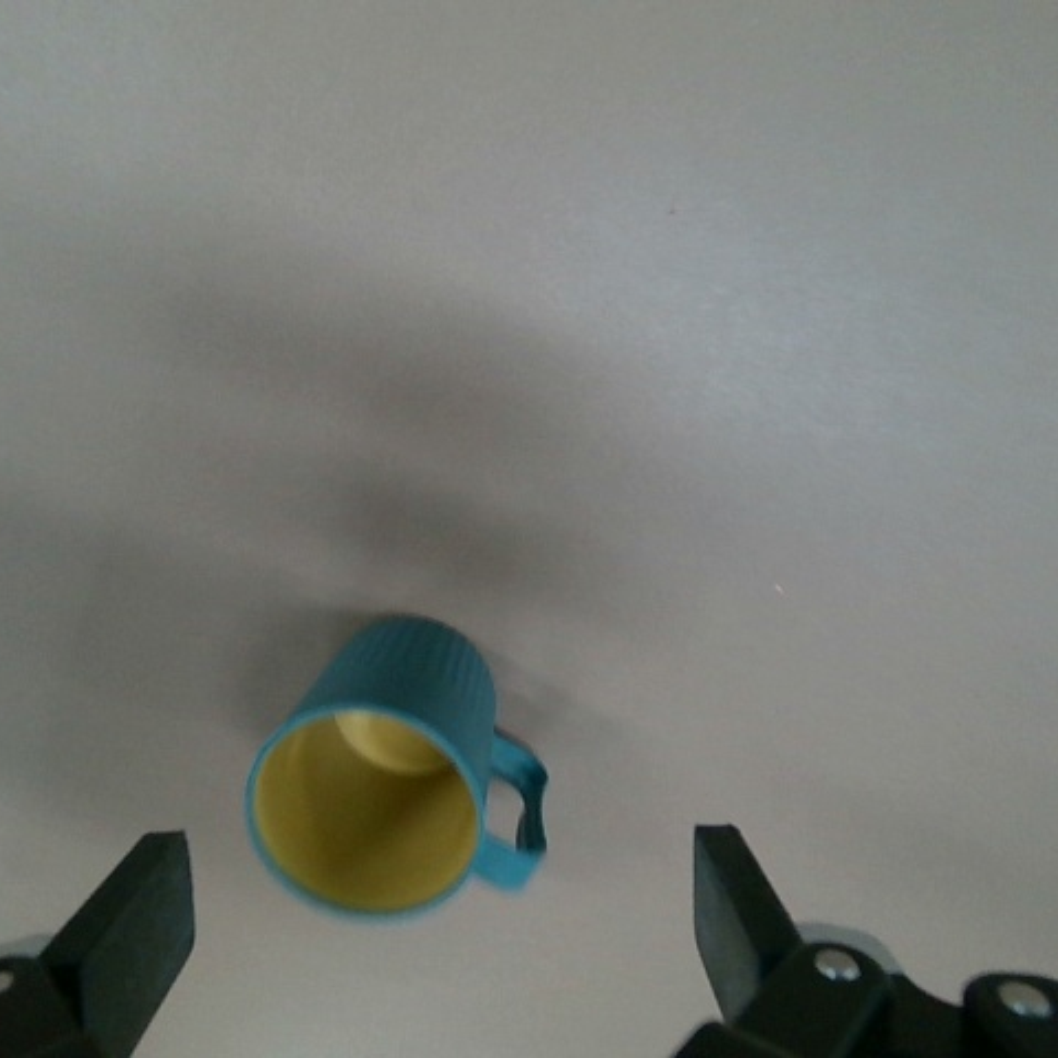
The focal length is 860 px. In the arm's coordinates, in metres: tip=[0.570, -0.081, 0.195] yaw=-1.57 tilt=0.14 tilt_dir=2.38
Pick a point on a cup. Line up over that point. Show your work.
Cup: at (369, 787)
Going straight down, the gripper lands at: (515, 570)
Error right in the picture ≈ -0.063 m
Error up in the picture ≈ -0.094 m
Picture right, in the arm's axes = (cos(yaw), sin(yaw)) = (cos(-1.57), sin(-1.57)) = (0.001, -1.000)
Picture up, in the arm's axes = (-sin(yaw), cos(yaw)) = (1.000, 0.001)
Move = error right × picture right + error up × picture up = -0.063 × (0.001, -1.000) + (-0.094) × (1.000, 0.001) = (-0.094, 0.063) m
Target = tip + move = (0.570, -0.081) + (-0.094, 0.063) = (0.476, -0.018) m
Length of the move = √((-0.094)² + 0.063²) = 0.113 m
Already lined up (within 0.02 m)? 0.113 ≥ 0.02, so no
